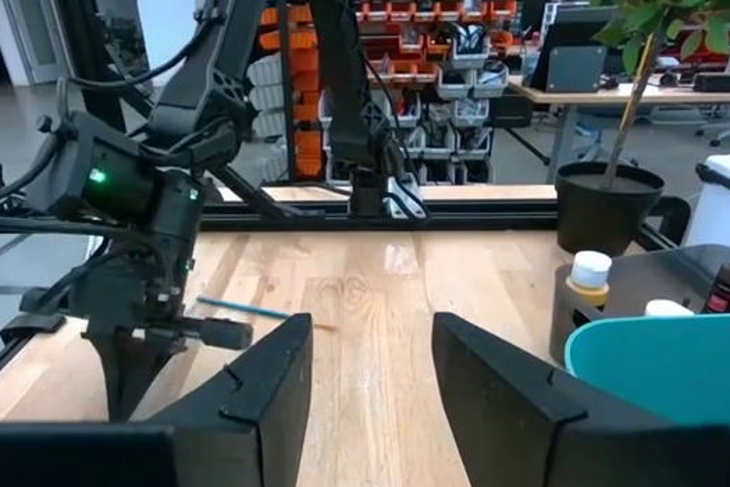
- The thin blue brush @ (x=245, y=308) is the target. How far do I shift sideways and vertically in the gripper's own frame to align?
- left 4.0 in; down 6.9 in
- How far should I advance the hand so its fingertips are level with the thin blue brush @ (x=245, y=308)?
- roughly 13.7 in
